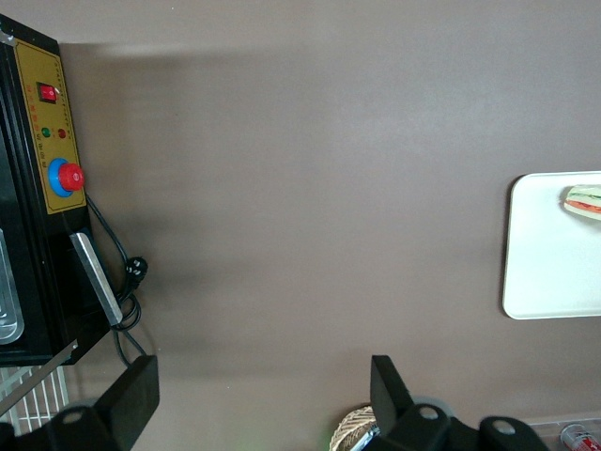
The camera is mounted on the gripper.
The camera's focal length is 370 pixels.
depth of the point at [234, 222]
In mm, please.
Maybe 607 mm.
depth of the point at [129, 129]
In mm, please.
Maybe 572 mm.
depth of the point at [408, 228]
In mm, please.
Maybe 616 mm.
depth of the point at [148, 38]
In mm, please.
Maybe 549 mm.
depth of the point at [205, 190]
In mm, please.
Maybe 595 mm.
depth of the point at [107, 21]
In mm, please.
Maybe 541 mm.
